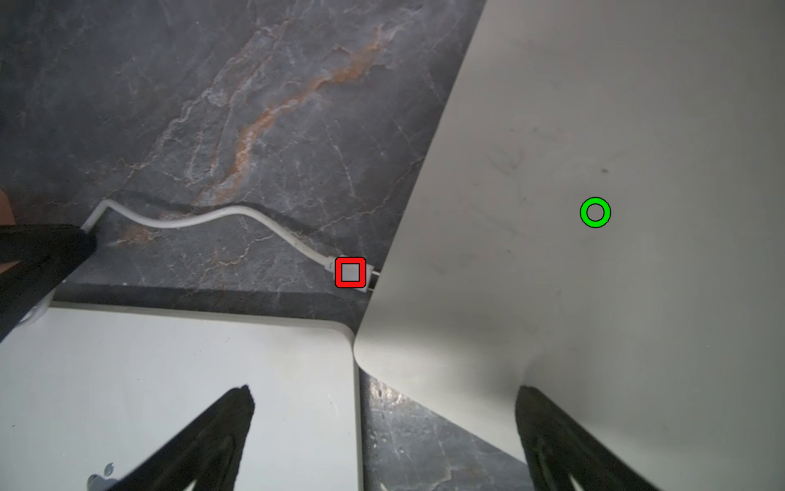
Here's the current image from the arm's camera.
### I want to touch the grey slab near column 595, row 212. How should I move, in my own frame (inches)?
2.7 to the right; 2.2 up; 0.9 forward

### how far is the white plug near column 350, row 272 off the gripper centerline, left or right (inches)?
0.6 to the left

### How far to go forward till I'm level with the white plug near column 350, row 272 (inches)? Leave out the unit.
1.4

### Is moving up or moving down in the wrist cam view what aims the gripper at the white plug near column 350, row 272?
up

